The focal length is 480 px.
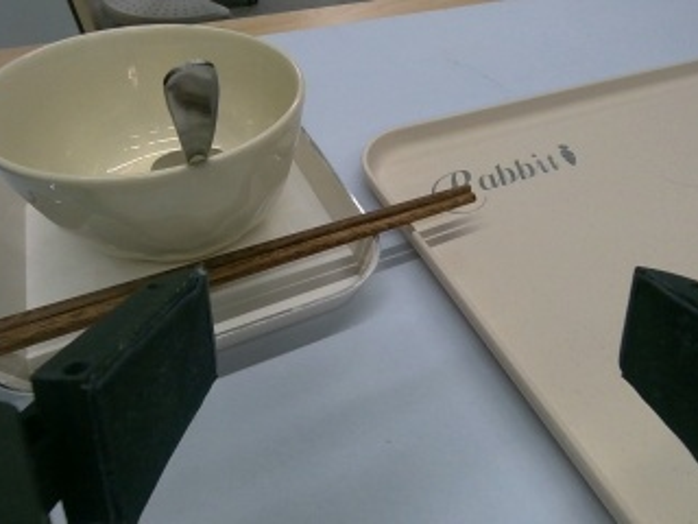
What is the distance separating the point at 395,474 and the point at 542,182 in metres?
0.180

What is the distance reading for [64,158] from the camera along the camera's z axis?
212 millimetres

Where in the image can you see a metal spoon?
[193,103]

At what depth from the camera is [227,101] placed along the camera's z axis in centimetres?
24.0

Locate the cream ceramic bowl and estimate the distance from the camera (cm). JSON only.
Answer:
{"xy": [140, 140], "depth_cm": 24.0}

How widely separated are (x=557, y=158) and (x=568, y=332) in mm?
126

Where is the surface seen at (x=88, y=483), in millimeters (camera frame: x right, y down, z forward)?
(-34, 29, 63)

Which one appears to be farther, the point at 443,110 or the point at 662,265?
the point at 443,110

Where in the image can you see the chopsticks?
(210, 263)

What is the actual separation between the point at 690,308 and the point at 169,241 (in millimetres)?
163

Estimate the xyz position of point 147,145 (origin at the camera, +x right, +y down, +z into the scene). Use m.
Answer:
(-0.101, -0.059, 0.242)

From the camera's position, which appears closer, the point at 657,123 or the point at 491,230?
the point at 491,230

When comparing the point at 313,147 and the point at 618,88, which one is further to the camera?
the point at 618,88

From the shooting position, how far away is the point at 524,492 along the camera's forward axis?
0.151m

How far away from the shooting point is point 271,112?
0.225 m

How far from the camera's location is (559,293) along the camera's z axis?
0.205m

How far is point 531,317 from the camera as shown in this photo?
0.196 m

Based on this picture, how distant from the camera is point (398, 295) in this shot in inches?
8.08

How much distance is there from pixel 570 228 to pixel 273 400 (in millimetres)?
166

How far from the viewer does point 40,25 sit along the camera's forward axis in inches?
44.97
